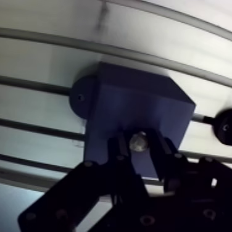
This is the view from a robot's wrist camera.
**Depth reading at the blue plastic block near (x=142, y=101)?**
About 6.7 in

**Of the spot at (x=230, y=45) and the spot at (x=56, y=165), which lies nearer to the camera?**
The spot at (x=230, y=45)

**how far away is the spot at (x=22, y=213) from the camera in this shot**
About 3.5 in

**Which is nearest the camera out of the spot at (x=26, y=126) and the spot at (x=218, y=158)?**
The spot at (x=26, y=126)

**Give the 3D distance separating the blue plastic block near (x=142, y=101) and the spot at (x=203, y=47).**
About 4.3 in

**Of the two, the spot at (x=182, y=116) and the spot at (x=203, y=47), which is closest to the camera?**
The spot at (x=182, y=116)

